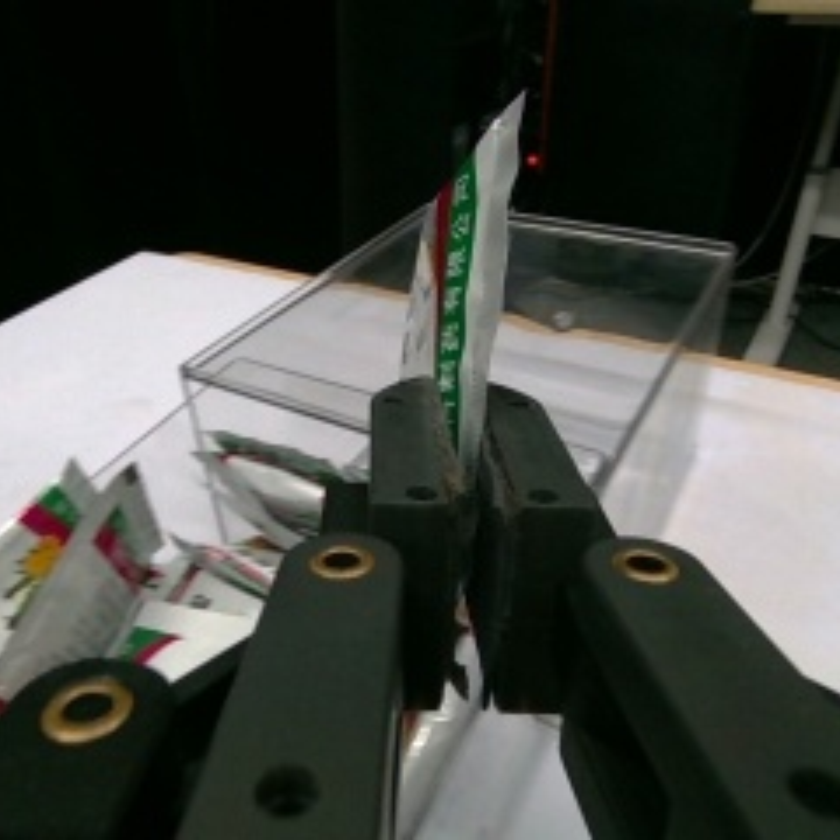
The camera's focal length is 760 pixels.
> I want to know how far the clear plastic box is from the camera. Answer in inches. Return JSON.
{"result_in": 14.9}
